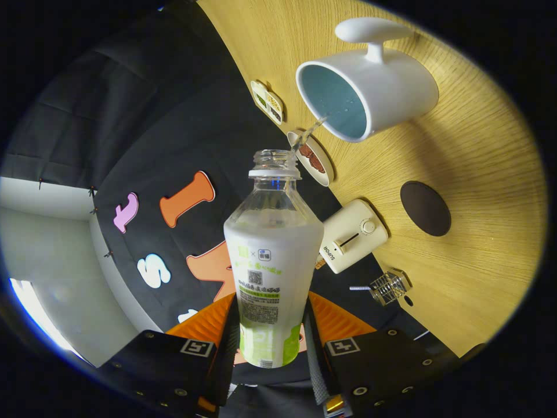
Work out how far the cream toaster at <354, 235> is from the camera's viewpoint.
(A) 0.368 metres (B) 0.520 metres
A
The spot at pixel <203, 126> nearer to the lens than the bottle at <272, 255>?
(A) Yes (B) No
B
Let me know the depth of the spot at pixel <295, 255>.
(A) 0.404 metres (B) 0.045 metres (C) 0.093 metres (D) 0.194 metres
C
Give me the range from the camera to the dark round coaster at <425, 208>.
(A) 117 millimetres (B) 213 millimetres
B
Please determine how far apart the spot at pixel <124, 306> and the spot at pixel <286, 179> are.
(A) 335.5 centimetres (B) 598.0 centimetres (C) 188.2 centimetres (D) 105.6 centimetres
C
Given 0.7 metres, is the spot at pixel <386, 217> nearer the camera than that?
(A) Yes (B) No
A
